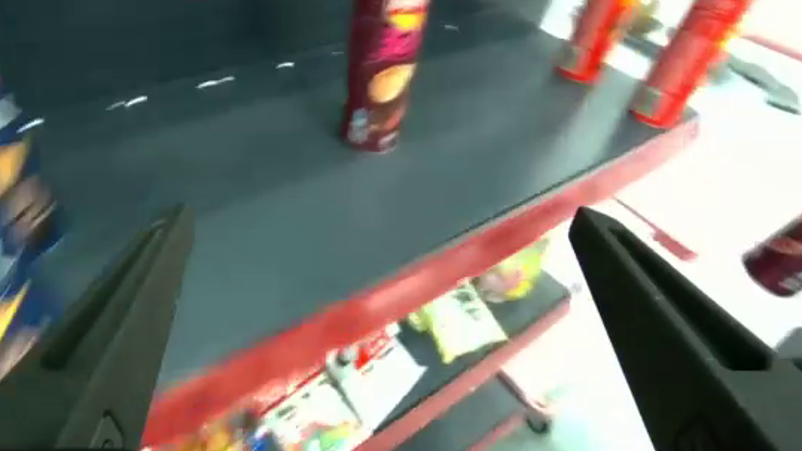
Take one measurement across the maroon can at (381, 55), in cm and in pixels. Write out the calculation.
Physical span ≈ 6.8 cm
Edge pixels: (347, 51), (417, 61)
Span in pixels = √((417 - 347)² + (61 - 51)²) = 71 px
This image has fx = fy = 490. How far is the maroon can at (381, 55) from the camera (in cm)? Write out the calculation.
Depth = focal length · physical span / span in pixels = 490 · 6.8 / 71 = 46.9 cm
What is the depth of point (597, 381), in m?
1.43
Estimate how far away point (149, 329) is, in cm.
9.7
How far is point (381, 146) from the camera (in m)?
0.53
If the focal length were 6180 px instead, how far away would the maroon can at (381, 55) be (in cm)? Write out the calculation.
Depth = focal length · physical span / span in pixels = 6180 · 6.8 / 71 = 591.9 cm
